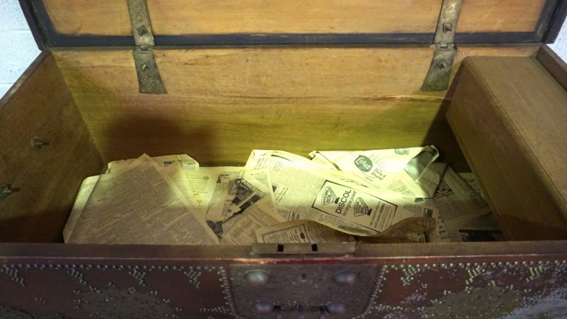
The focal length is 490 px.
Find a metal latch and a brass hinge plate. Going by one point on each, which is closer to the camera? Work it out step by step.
Metal latch: at (303, 248), depth: about 71.7 cm
Brass hinge plate: at (148, 72), depth: about 107.9 cm
Depths: 71.7 < 107.9
Closer: metal latch
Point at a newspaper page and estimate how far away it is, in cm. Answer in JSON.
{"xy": [328, 197], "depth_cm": 116.7}
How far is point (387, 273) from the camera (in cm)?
73.0
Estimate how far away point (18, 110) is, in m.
0.96
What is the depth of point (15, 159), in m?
0.95
